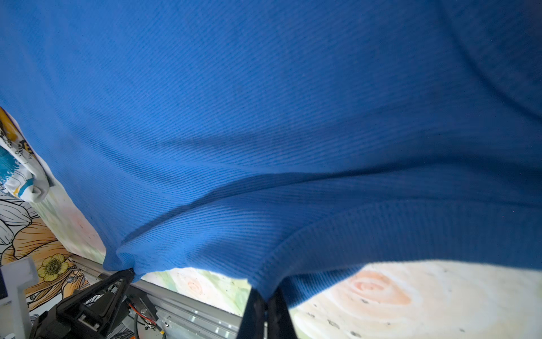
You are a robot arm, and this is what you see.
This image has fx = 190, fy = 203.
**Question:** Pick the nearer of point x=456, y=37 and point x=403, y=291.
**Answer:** point x=456, y=37

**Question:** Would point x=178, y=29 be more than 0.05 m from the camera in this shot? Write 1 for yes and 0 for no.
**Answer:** 1

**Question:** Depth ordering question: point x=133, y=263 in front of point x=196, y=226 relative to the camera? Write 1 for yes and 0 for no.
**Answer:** 0

